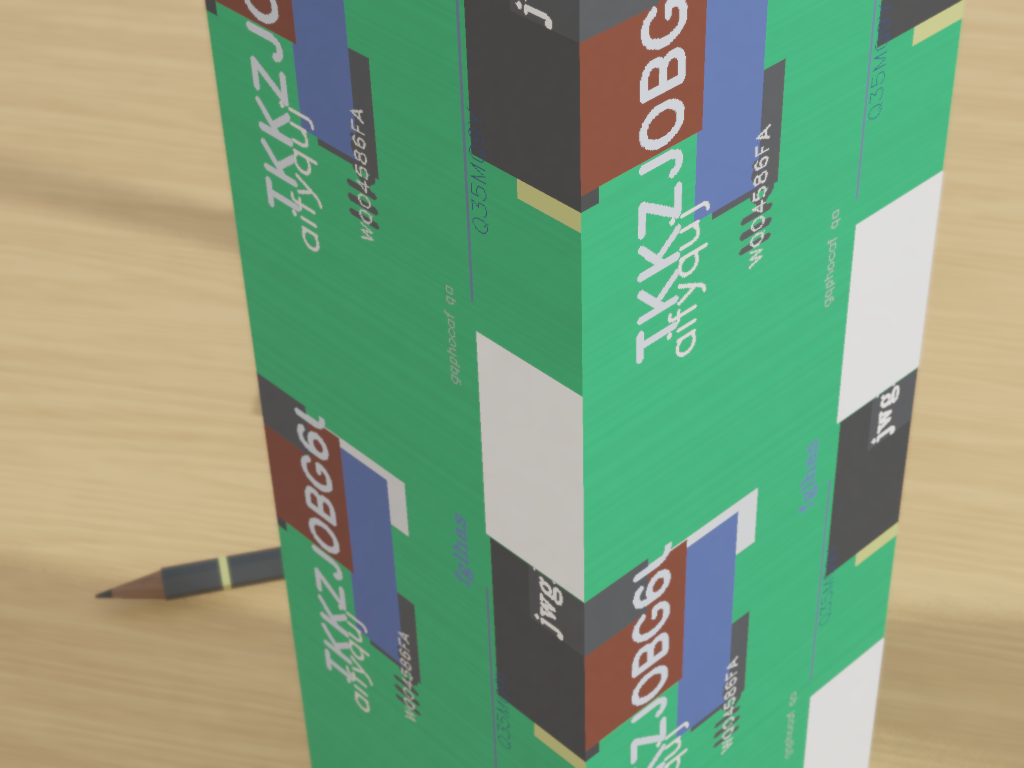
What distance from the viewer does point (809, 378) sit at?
0.918 feet

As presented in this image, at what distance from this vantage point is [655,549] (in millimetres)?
271

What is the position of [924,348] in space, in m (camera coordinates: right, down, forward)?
(0.109, -0.009, 0.514)

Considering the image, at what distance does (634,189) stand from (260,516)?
0.26 metres

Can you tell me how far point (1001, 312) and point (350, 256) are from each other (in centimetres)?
30.0

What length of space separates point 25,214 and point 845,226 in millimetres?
364

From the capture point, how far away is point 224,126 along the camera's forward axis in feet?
0.91

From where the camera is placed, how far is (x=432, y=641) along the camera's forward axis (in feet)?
0.99

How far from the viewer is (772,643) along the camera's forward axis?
1.016 feet

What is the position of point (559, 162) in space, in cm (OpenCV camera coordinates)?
(0.5, -2.5, 22.4)

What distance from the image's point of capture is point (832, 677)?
0.33m

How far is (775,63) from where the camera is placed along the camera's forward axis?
0.784ft

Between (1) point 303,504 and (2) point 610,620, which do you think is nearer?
(2) point 610,620

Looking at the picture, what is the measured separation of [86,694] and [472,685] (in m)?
0.15

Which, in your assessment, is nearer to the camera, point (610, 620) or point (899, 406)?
point (610, 620)

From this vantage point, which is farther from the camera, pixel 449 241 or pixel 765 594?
pixel 765 594

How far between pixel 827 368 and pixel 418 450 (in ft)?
0.20

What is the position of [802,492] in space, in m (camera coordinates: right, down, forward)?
(0.044, 0.016, 0.294)

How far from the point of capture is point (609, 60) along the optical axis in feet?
0.71

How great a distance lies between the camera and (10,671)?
0.43 metres

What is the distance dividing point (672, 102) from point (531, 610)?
82 millimetres

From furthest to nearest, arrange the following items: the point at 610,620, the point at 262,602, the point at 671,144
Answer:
the point at 262,602 → the point at 610,620 → the point at 671,144

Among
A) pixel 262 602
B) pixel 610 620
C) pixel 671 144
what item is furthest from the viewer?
pixel 262 602
